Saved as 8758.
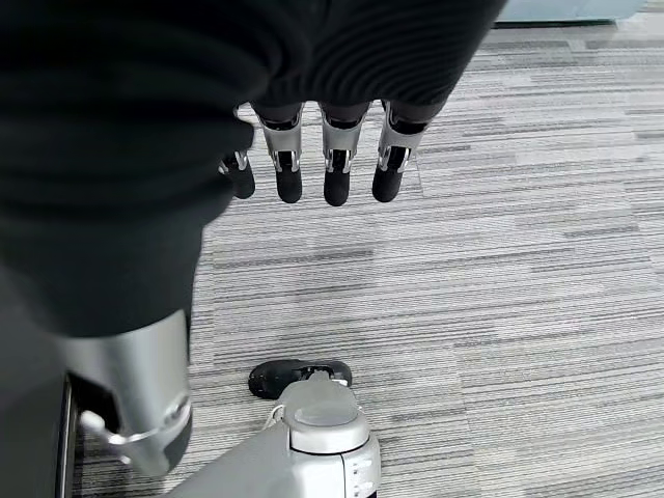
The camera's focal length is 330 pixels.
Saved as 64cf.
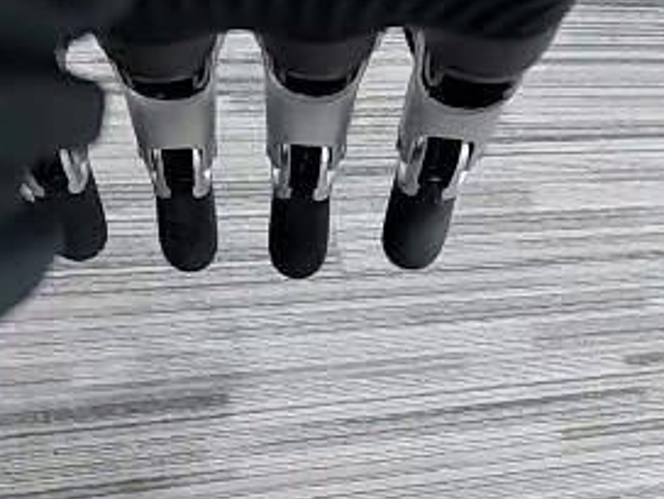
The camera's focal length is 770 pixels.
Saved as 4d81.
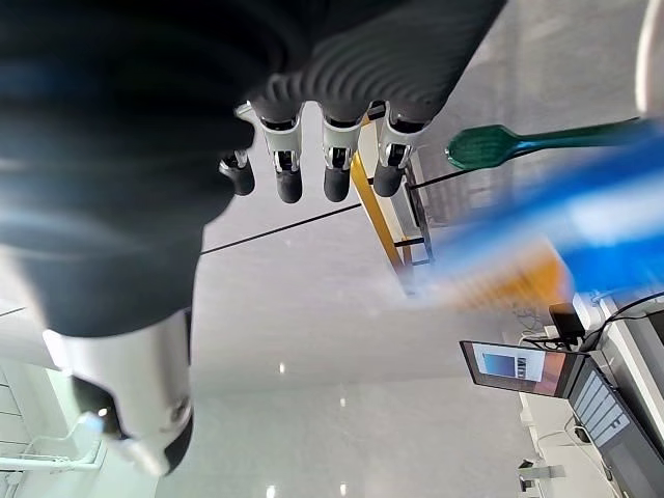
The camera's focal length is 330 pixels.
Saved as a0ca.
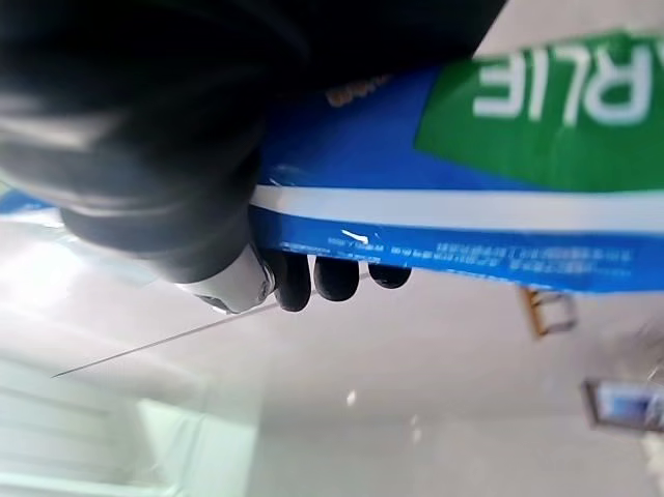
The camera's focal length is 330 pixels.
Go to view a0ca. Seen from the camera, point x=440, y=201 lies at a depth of 7.5 centimeters.
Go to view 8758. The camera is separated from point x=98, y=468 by 55.4 centimeters.
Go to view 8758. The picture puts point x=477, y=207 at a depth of 69.0 centimeters.
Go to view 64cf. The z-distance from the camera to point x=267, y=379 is 67.1 centimeters.
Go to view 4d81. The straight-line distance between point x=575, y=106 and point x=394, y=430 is 114.8 centimeters.
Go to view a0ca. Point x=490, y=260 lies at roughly 7.3 centimeters from the camera.
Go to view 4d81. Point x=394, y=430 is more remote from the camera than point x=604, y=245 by 103.9 centimeters.
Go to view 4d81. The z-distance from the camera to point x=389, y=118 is 14.1 centimeters.
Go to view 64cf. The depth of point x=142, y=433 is 61.6 centimeters.
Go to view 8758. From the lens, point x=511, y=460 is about 56.8 centimeters away.
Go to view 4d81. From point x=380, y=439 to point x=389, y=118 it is 129.2 centimeters.
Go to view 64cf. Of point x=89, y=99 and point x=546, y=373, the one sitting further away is point x=546, y=373.
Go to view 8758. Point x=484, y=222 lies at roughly 68.1 centimeters from the camera.
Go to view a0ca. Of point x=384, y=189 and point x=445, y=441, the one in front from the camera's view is point x=384, y=189.
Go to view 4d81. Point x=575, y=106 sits 36.3 centimeters from the camera.
